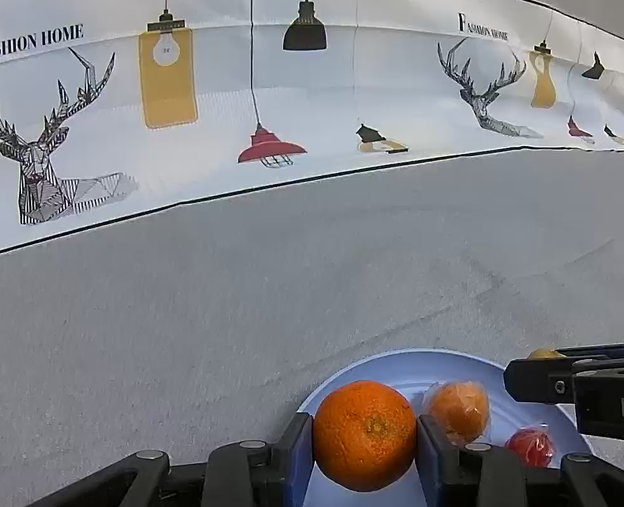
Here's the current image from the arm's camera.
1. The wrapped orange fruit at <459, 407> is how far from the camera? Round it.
approximately 25cm
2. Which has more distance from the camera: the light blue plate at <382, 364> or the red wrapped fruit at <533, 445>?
the light blue plate
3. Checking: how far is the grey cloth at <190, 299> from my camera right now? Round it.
approximately 34cm
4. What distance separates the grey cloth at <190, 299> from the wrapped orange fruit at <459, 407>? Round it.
approximately 20cm
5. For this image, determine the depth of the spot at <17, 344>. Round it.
approximately 29cm
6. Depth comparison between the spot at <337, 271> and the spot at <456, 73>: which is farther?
the spot at <456, 73>
